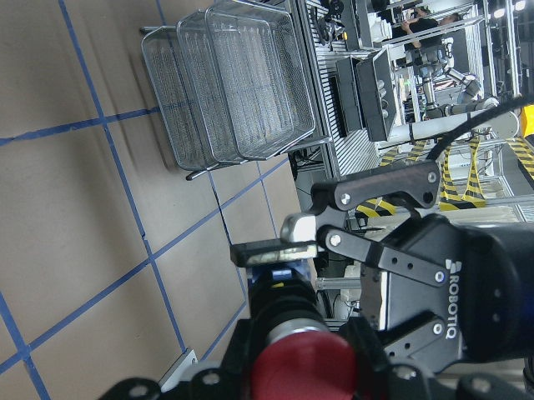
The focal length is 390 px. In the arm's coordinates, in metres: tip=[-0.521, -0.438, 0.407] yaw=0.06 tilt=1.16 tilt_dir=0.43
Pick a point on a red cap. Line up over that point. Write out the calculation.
Red cap: pixel (309, 366)
Spot straight below the gripper: (299, 340)
Gap right in the image: about -0.029 m, after correcting for the viewing angle (in raw pixels, the point is right of the landing spot)
Gap up in the image: about -0.004 m
Image right, in the arm's axes = (cos(yaw), sin(yaw)) = (cos(0.06), sin(0.06)) = (0.998, 0.060)
Image up, in the arm's axes = (-sin(yaw), cos(yaw)) = (-0.060, 0.998)
Move = gap right * image right + gap up * image up = -0.029 * (0.998, 0.060) + (-0.004) * (-0.060, 0.998) = (-0.029, -0.006) m
Goal = tip + move = (-0.521, -0.438) + (-0.029, -0.006) = (-0.550, -0.444) m
Length of the move = sqrt((-0.029)^2 + (-0.006)^2) = 0.030 m
Lined up before the move (within 0.02 m)? 0.030 >= 0.02, so no
